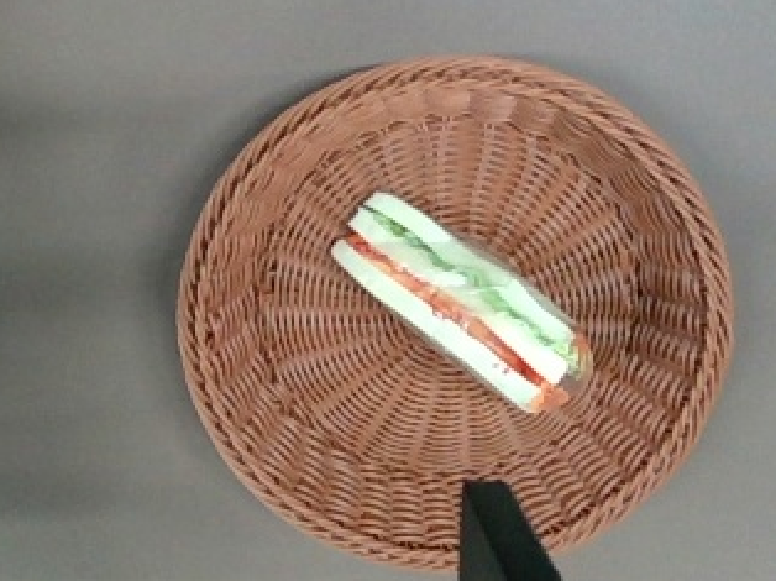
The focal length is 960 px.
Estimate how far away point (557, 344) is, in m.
0.437
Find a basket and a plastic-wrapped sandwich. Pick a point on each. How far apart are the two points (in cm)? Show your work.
Basket: at (334, 414), depth ≈ 57.0 cm
Plastic-wrapped sandwich: at (446, 285), depth ≈ 48.0 cm
Difference in the image plane ≈ 10.1 cm
Depth difference = 57.0 − 48.0 = 9.0 cm
Total distance = √(difference in the image plane² + depth difference²) = √(10.1² + 9.0²) = 13.5 cm
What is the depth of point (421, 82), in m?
0.478
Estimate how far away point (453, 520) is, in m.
0.558
